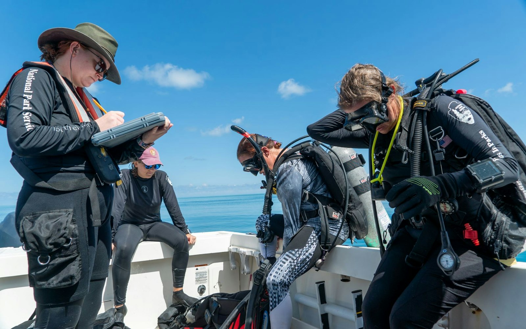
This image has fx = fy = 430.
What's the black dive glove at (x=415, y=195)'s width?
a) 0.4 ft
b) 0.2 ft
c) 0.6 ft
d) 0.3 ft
a)
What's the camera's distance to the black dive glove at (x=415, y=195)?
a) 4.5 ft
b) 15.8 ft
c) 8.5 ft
a)
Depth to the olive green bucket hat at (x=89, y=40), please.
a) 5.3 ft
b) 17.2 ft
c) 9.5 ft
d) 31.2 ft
a)
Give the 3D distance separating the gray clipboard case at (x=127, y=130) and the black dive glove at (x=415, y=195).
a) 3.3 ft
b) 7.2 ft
a)
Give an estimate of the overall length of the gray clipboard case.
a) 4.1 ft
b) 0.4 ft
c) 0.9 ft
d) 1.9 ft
c)
